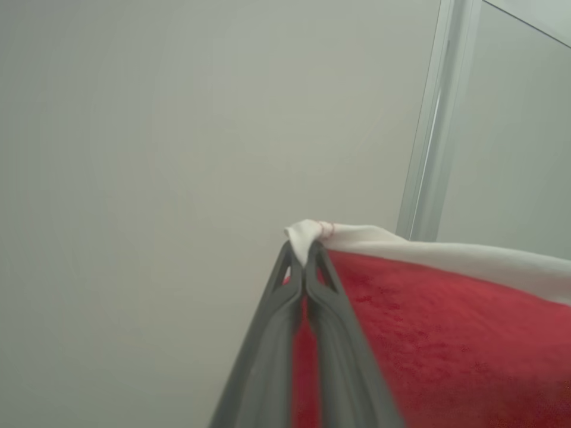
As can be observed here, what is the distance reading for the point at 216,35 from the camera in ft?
1.232

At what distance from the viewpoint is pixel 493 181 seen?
473 millimetres

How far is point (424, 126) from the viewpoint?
1.455 feet

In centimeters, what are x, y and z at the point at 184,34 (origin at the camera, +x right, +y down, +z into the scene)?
(-12.7, -22.5, 36.7)

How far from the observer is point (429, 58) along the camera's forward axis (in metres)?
0.443

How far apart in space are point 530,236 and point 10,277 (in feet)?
2.478

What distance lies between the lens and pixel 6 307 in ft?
1.081

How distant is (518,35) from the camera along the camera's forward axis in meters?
0.480

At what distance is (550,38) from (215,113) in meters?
0.638

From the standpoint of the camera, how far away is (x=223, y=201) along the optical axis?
0.381 meters

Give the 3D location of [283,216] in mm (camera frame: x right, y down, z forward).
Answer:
(-2, 3, 398)

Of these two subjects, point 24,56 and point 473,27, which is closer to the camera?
point 24,56

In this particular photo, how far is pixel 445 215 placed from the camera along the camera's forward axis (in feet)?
1.489

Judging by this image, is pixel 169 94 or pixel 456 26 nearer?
pixel 169 94

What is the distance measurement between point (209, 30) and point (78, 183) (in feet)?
0.804

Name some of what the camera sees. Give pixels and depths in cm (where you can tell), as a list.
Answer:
- metal frame post (433, 119): 44.6 cm
- garment (462, 333)

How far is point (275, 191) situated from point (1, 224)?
0.305 meters
